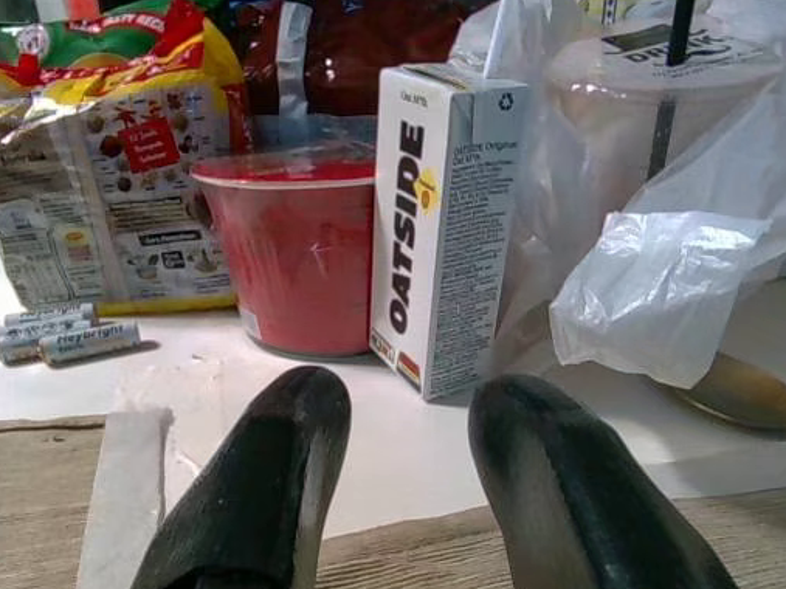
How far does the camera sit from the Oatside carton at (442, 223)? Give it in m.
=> approx. 0.211 m
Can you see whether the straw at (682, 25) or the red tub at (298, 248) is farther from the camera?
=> the red tub
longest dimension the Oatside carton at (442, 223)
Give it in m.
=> approx. 0.122 m
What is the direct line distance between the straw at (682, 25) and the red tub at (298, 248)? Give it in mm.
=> approx. 158 mm
